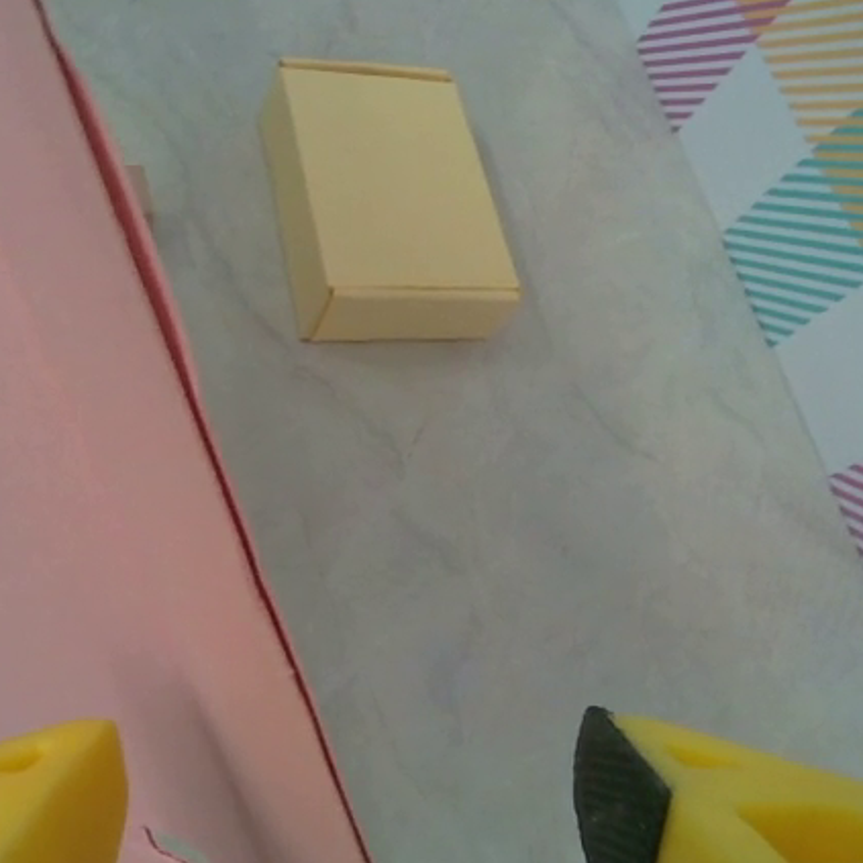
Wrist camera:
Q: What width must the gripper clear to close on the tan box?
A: 0.111 metres.
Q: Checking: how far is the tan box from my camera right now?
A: 0.396 metres.
